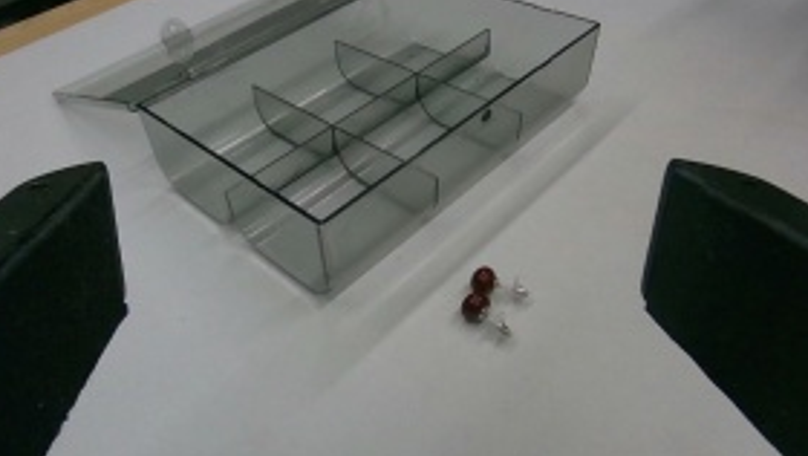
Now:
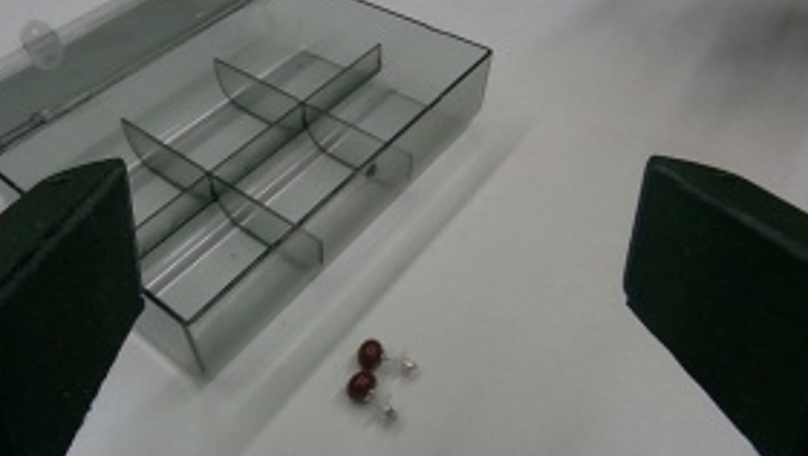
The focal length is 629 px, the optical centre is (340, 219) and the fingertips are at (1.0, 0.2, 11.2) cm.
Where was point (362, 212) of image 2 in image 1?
[474, 167]
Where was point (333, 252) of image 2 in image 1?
[445, 199]
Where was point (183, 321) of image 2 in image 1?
[317, 221]
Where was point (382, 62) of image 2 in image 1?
[490, 46]
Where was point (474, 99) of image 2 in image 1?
[581, 72]
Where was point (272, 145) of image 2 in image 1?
[388, 112]
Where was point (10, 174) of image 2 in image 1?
[165, 117]
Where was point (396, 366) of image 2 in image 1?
[507, 294]
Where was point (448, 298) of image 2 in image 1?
[558, 241]
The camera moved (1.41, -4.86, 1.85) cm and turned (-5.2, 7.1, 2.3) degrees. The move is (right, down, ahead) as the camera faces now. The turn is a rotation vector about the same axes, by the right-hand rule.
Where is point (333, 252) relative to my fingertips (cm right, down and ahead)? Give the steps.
In image 1: (445, 199)
Lens distortion: small
Corrected for the turn = (445, 199) rotated by (5.2, -7.1, -2.3) degrees = (365, 139)
Shift in y = 139 - 252 = -113 px
Pixels from centre = 139 - 219 = -80 px
Depth = (focal length * move down - pixels from centre * move ahead) / shift = (629 * (-4.86) - (-80) * 1.85) / (-113) = (-3056.94 - (-148)) / (-113) = -2908.94 / (-113) = 25.7 cm
Right of the camera = (x - centre x) * depth / focal length = (333 - 340) * 25.7 / 629 = -0.3 cm
Down from the camera = (y - centre y) * depth / focal length = (252 - 219) * 25.7 / 629 = 1.3 cm
From the fingertips = (right, down, depth) - fingertips = (-0.3, 1.3, 25.7) - (1.0, 0.2, 11.2) = (-1.3, 1.1, 14.5) cm
Between the fingers? no
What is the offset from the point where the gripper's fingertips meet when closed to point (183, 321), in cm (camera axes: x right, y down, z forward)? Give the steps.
In image 1: (317, 221)
Lens distortion: small
Corrected for the turn = (317, 221) rotated by (5.2, -7.1, -2.3) degrees = (237, 166)
Shift in y = 166 - 321 = -155 px
Pixels from centre = 166 - 219 = -53 px
Depth = (focal length * move down - pixels from centre * move ahead) / shift = (629 * (-4.86) - (-53) * 1.85) / (-155) = (-3056.94 - (-98.05)) / (-155) = -2958.89 / (-155) = 19.1 cm
Right of the camera = (x - centre x) * depth / focal length = (183 - 340) * 19.1 / 629 = -4.8 cm
Down from the camera = (y - centre y) * depth / focal length = (321 - 219) * 19.1 / 629 = 3.1 cm
From the fingertips = (right, down, depth) - fingertips = (-4.8, 3.1, 19.1) - (1.0, 0.2, 11.2) = (-5.8, 2.9, 7.9) cm
Between the fingers? no
